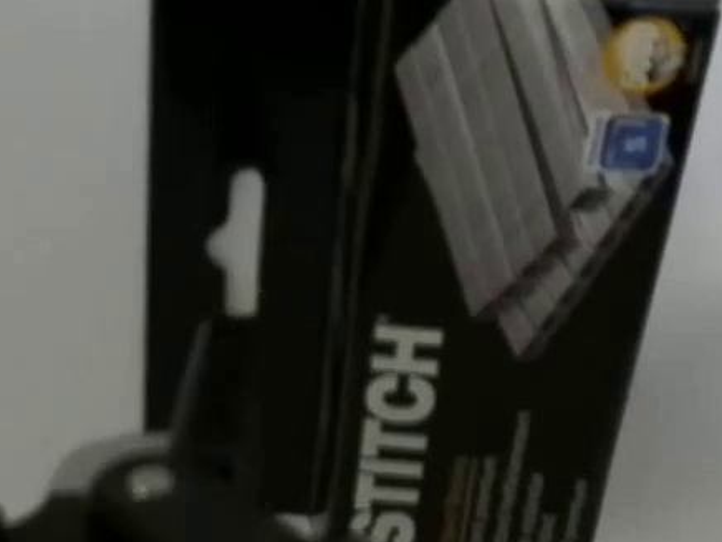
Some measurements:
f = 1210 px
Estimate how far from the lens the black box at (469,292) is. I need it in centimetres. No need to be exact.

16

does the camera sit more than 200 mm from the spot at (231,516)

No

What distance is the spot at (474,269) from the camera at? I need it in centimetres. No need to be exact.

16

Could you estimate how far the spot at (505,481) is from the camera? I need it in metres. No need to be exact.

0.18

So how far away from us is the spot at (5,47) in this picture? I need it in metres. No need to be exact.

0.17

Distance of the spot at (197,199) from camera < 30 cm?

Yes

